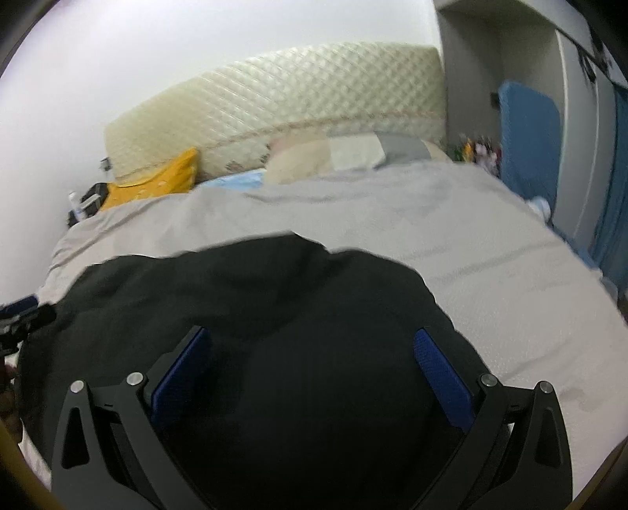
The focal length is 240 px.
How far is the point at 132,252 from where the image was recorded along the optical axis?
509 mm

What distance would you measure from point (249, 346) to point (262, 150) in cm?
99.7

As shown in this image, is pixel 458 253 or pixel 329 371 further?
pixel 458 253

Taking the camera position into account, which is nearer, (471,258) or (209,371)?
(209,371)

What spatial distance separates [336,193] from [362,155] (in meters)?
0.237

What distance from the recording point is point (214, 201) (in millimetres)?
618

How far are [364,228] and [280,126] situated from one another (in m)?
0.716

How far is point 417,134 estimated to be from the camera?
2.852 feet

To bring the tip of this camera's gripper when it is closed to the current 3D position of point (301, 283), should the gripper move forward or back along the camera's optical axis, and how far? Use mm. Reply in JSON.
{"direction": "forward", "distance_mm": 25}

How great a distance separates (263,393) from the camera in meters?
0.097

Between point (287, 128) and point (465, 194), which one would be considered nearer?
point (465, 194)

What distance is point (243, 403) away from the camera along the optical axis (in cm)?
9.1

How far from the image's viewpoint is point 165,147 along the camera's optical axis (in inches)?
36.41

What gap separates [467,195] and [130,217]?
107.7 centimetres

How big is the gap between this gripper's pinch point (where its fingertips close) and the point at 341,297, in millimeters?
28

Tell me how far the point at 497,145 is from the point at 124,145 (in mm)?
1934

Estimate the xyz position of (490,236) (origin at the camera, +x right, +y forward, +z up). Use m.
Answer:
(0.331, 0.359, 0.041)

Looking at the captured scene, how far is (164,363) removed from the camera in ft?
0.254

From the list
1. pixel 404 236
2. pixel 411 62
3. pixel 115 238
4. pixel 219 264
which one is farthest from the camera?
pixel 411 62

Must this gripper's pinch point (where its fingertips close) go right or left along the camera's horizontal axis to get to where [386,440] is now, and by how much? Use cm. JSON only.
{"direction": "right", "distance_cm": 3.1}

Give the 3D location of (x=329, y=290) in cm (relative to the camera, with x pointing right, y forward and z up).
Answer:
(1.1, 15.3, -2.1)

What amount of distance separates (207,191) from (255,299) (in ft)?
2.041

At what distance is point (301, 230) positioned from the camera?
0.461 meters

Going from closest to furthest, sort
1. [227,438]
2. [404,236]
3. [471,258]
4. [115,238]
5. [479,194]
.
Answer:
[227,438]
[471,258]
[404,236]
[479,194]
[115,238]

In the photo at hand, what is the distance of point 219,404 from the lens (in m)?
0.089

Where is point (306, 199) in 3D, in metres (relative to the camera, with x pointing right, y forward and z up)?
(-0.012, 0.561, 0.139)

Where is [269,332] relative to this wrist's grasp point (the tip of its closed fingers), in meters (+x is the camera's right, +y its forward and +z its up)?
(-0.025, 0.001, -0.005)
